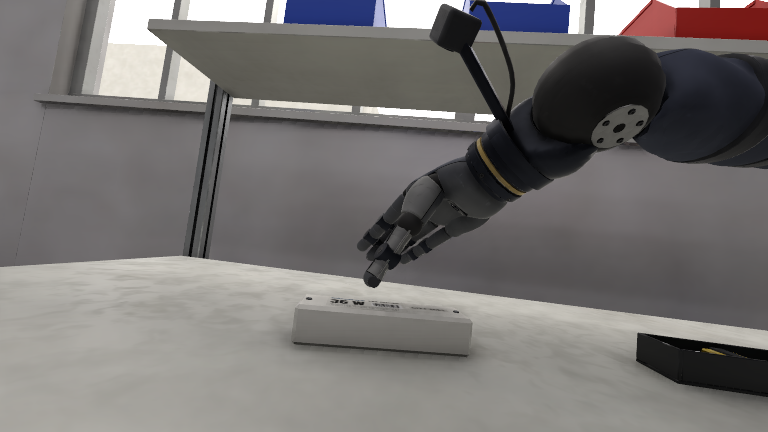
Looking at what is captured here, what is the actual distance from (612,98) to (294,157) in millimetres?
1157

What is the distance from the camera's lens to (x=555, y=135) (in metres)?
0.203

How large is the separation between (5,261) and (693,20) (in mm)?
2304

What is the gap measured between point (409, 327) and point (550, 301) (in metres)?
1.017

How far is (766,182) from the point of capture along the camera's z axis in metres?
1.029

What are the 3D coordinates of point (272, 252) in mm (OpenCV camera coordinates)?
(-438, 143, 1183)

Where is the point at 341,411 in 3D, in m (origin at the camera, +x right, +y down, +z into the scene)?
(-0.022, 0.103, 0.158)

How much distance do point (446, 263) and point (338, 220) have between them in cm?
44.1

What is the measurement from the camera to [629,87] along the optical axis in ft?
0.555

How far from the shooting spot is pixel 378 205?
1157mm

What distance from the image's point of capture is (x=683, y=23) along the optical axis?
437mm

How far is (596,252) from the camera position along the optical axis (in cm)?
106.5

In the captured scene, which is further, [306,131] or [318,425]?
[306,131]

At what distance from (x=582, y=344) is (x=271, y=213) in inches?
43.38

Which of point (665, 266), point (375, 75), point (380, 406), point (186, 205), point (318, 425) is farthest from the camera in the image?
point (186, 205)

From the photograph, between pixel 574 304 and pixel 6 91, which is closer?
pixel 574 304

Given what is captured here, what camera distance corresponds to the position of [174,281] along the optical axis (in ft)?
1.377

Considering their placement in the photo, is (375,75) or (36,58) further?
(36,58)

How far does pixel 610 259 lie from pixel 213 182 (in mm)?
1272

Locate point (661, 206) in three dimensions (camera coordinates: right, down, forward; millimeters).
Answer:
(974, -33, 1056)

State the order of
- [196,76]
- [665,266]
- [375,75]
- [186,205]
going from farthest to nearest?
[196,76] > [186,205] > [665,266] > [375,75]

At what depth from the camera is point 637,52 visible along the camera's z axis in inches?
6.76

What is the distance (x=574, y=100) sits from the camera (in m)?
0.182
